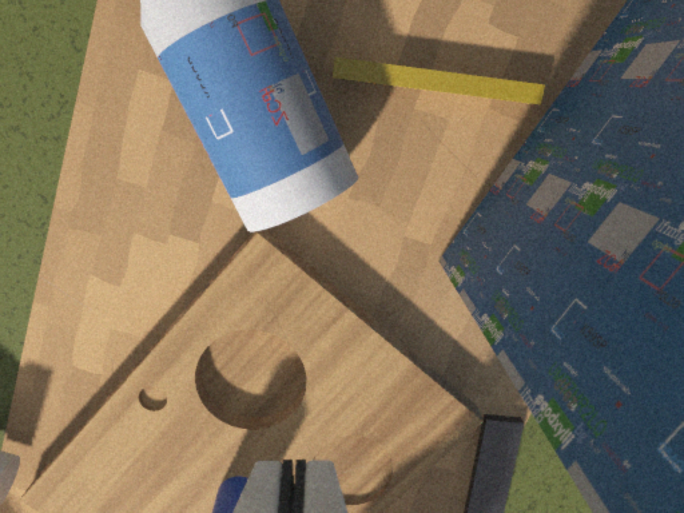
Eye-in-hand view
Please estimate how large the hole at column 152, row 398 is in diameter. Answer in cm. approx. 1.4 cm
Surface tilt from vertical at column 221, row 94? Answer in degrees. approx. 76°
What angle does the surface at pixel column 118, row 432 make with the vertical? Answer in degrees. approx. 90°
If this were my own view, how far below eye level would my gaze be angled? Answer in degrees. approx. 73°
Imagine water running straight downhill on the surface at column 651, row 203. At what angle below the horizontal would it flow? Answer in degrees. approx. 90°
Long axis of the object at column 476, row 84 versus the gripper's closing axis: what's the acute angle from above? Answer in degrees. approx. 7°
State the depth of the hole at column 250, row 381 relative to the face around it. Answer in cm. approx. 1.1 cm
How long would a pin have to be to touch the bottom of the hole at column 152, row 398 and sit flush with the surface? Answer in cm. approx. 0.3 cm
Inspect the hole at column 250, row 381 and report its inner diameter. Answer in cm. approx. 5.3 cm
